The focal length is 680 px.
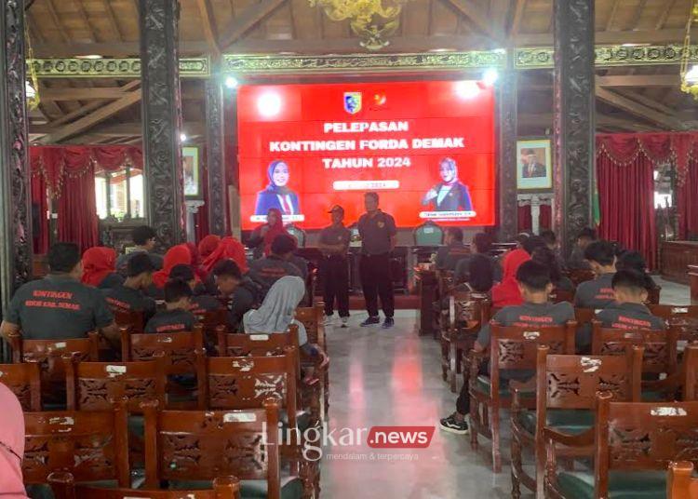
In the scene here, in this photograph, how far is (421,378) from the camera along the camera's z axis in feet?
17.1

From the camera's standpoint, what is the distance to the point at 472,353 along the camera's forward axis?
3576 millimetres

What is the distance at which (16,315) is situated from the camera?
3355mm

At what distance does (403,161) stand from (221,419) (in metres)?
9.82

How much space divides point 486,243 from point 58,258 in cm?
555

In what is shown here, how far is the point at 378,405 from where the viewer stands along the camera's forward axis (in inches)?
177

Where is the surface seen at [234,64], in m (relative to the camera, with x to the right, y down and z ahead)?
(-1.85, -2.98, 10.95)

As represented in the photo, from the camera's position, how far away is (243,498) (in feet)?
7.22

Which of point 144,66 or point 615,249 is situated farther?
point 144,66

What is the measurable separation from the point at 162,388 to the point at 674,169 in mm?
12889

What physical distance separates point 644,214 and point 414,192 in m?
4.96

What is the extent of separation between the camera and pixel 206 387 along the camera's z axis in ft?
8.42

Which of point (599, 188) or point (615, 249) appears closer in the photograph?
point (615, 249)

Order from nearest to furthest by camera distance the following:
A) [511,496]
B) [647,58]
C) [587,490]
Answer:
[587,490]
[511,496]
[647,58]

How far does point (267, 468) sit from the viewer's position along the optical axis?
1934 mm

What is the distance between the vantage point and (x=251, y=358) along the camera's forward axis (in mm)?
2547

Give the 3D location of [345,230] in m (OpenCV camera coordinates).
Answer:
(-0.04, -0.22, 7.86)

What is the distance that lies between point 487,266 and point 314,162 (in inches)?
266

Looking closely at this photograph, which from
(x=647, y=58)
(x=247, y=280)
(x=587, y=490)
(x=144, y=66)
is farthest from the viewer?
(x=647, y=58)

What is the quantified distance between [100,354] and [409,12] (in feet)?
28.5

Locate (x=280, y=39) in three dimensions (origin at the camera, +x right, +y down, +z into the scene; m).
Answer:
(-1.11, -3.39, 10.98)

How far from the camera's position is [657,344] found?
9.73 ft

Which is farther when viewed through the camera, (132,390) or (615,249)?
(615,249)
